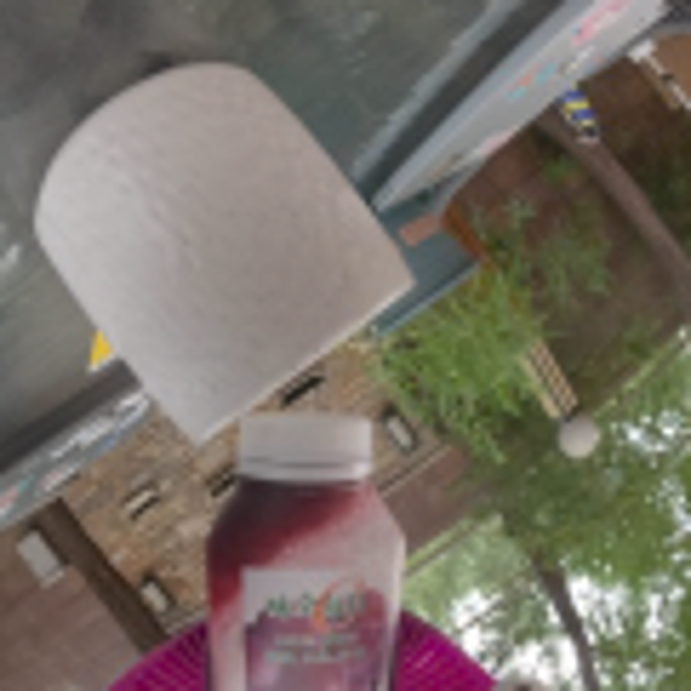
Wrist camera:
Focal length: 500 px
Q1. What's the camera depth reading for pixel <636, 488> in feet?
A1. 8.8

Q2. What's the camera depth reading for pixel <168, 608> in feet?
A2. 10.6

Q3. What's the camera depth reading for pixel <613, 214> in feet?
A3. 9.6

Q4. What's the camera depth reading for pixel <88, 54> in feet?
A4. 0.3

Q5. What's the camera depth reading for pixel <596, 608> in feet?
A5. 8.9

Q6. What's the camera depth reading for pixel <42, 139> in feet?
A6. 0.4

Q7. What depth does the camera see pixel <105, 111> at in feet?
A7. 0.4

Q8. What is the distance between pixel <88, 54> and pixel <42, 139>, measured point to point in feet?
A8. 0.1

